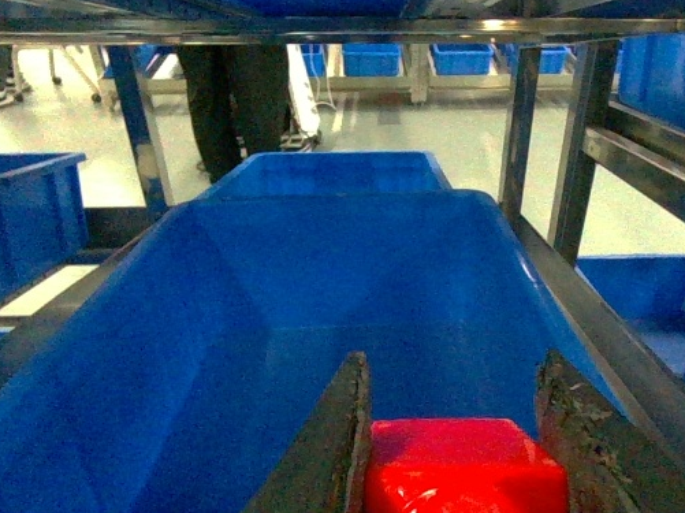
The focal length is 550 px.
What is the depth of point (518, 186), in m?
1.01
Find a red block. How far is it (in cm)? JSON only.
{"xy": [465, 493], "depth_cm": 7.5}
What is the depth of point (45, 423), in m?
0.31
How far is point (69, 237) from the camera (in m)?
0.97
